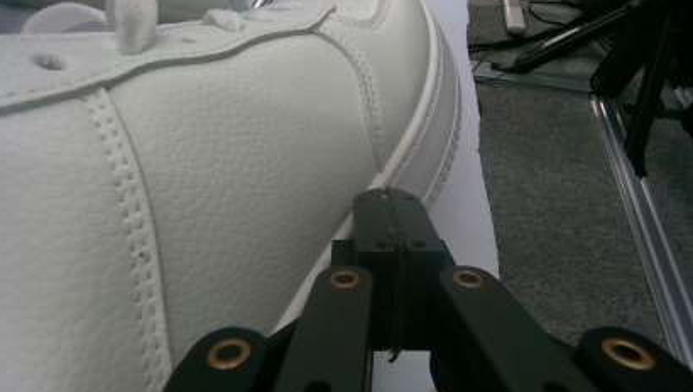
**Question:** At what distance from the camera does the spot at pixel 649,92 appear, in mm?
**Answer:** 941mm from the camera.

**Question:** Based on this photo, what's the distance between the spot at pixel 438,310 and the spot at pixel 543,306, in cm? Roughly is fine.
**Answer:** I'd say 84cm.

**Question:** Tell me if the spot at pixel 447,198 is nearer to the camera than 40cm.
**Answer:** yes

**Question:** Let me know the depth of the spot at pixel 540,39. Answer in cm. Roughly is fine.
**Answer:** Depth: 127cm.

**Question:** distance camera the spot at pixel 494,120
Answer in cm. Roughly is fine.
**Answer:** 107cm.

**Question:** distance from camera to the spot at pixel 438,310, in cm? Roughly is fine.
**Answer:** Around 7cm.

